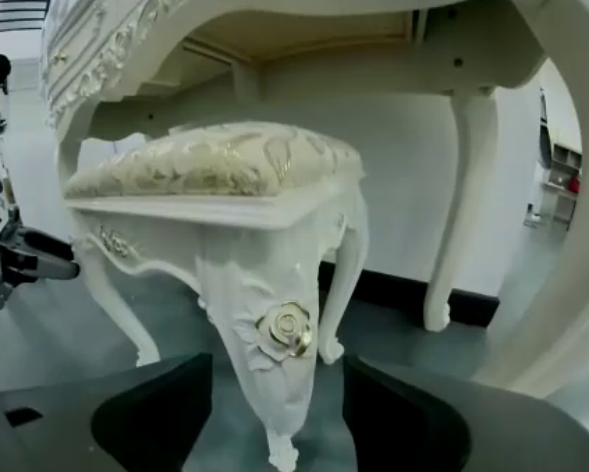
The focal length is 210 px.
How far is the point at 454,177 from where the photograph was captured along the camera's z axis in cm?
41.4

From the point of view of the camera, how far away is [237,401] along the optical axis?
1.073 feet

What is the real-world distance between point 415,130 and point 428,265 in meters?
0.323

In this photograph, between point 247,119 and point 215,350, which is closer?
point 215,350

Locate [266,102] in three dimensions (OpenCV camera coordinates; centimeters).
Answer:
(-6.5, -33.2, 47.5)

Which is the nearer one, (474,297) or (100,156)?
(474,297)

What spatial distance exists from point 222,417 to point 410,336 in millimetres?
452

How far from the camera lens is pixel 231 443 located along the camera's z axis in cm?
25.6

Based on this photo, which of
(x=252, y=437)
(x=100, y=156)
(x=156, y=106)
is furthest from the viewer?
(x=100, y=156)

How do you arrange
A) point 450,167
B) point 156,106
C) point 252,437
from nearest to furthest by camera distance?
1. point 252,437
2. point 450,167
3. point 156,106

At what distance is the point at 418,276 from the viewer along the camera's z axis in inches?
19.58

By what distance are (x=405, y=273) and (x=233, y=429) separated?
1.717ft

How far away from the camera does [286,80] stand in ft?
1.448

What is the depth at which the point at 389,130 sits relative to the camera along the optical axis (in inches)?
17.92

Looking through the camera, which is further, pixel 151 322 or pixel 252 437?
pixel 151 322

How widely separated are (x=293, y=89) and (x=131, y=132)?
0.501 m

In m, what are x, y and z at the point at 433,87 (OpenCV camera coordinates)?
(0.293, -0.315, 0.354)

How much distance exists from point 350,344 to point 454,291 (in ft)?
0.949

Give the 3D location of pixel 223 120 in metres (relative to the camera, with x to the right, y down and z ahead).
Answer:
(-0.231, -0.389, 0.637)

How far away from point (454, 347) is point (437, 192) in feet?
1.194

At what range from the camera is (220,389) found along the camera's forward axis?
35.2cm

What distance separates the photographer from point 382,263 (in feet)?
1.772

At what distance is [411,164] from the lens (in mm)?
454
